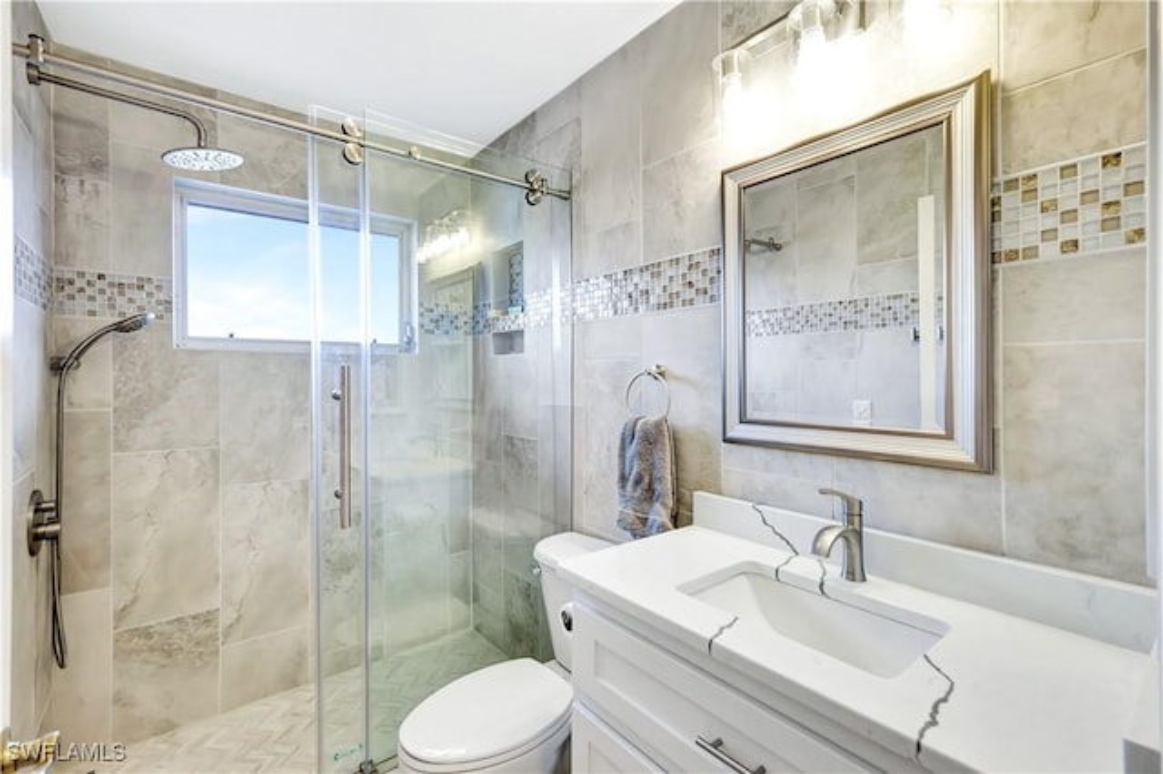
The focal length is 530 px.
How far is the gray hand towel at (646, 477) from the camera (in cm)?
157.9
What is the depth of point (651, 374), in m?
1.65
